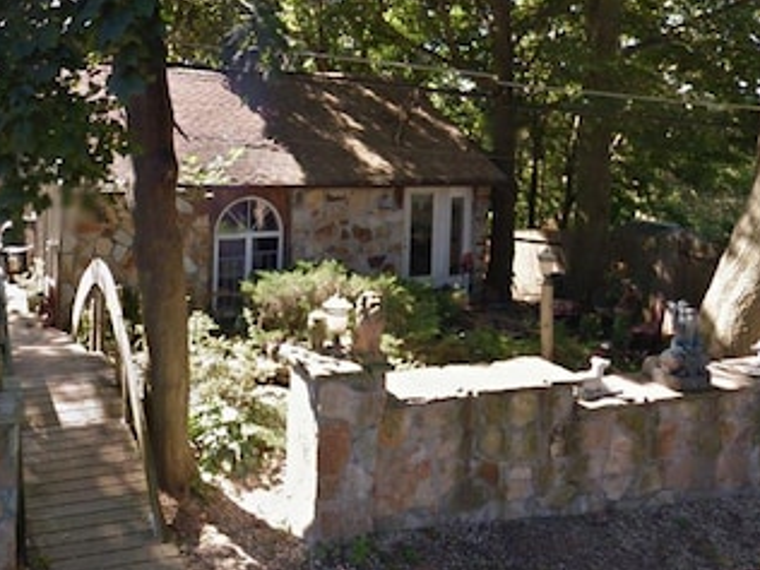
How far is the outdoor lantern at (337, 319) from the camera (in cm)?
644.9
